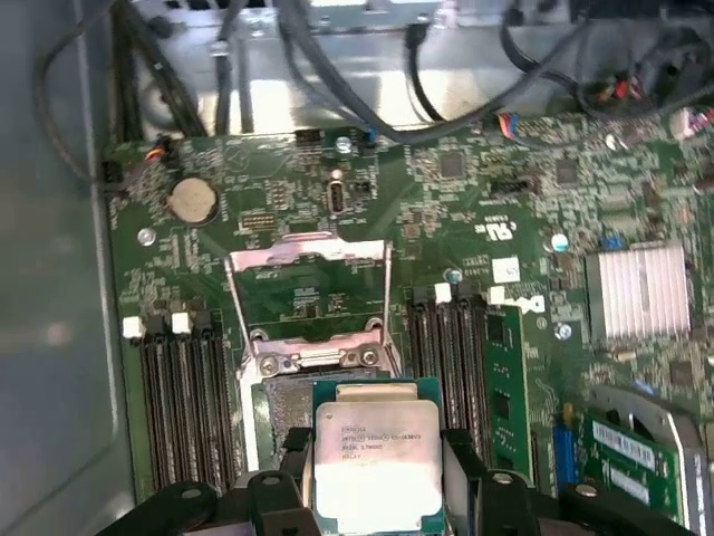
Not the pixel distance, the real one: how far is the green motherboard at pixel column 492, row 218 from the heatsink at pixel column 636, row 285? As the crow flies, the green motherboard at pixel column 492, row 218 to the heatsink at pixel column 636, row 285 is 7.6 centimetres.
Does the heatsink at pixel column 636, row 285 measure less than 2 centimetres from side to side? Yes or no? No
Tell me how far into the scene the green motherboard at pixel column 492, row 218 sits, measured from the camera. From the lens, the green motherboard at pixel column 492, row 218 is about 21.6 centimetres away.
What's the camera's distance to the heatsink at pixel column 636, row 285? From where the picture was taken, the heatsink at pixel column 636, row 285 is about 21.1 centimetres away.
